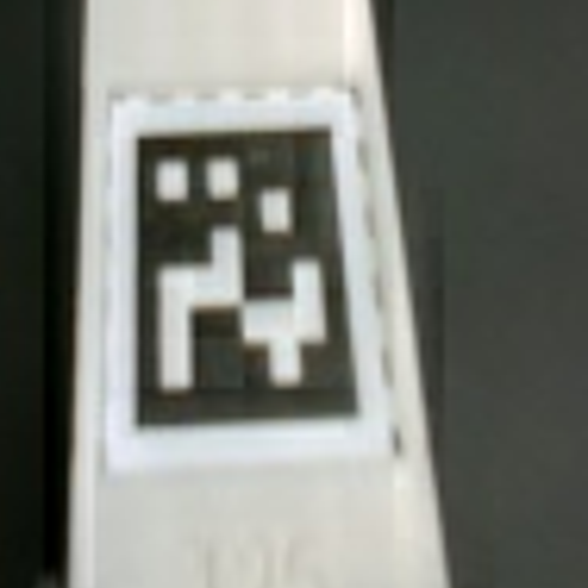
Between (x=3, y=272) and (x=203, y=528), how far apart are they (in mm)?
86

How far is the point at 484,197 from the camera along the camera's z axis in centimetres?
17.6

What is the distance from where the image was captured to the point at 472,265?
17.2 cm

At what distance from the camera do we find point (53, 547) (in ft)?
0.48

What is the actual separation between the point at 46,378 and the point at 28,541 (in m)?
0.01

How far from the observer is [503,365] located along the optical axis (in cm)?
16.7

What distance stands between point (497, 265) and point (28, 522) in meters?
0.08

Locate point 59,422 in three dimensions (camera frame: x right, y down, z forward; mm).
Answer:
(-37, 11, 153)

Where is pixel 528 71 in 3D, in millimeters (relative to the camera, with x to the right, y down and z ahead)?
(43, -23, 186)

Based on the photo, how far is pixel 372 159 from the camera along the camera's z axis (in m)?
0.10

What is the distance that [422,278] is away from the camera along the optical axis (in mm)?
170

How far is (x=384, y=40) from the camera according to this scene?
18.3cm

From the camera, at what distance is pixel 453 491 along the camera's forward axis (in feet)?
0.52

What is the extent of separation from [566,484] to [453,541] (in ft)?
0.07

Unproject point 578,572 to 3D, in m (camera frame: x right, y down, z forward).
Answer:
(0.043, 0.024, 0.159)

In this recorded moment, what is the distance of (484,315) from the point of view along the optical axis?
169 millimetres
